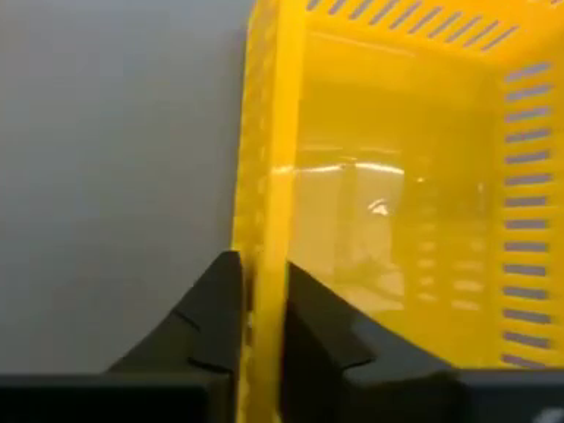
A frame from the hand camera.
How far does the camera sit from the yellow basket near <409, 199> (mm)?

166

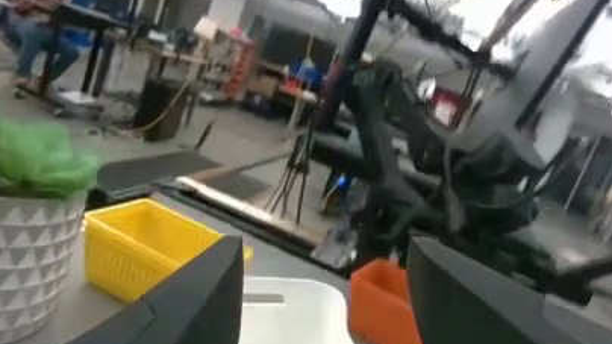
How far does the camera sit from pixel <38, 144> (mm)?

387

